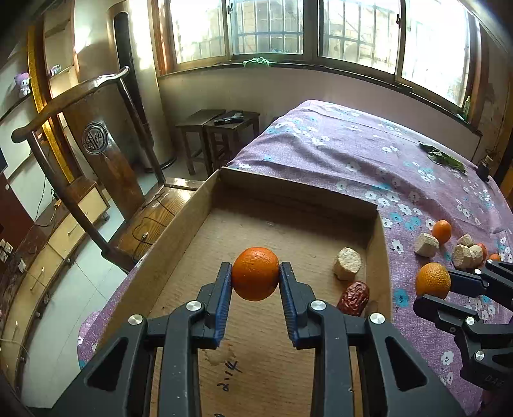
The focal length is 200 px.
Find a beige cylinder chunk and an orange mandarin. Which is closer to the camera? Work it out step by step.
Beige cylinder chunk: pixel (348, 264), depth ≈ 17.3 cm
Orange mandarin: pixel (255, 273), depth ≈ 10.7 cm
Depths: 10.7 < 17.3
Answer: orange mandarin
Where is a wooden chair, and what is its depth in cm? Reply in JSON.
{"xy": [96, 167], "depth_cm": 44.1}
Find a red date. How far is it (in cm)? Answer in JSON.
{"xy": [354, 298], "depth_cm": 14.2}
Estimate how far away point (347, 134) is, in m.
0.426
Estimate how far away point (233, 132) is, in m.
1.169
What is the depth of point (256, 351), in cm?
13.2
